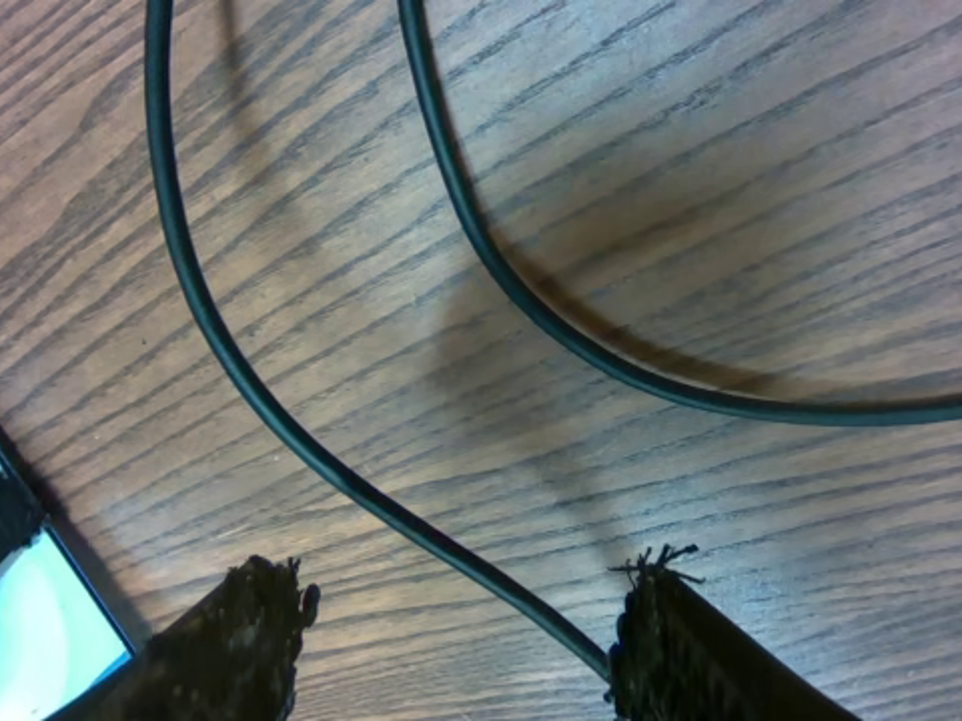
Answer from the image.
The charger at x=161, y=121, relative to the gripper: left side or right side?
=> left
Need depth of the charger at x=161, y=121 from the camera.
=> approximately 14.0 centimetres
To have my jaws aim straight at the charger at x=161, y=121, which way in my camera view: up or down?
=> up
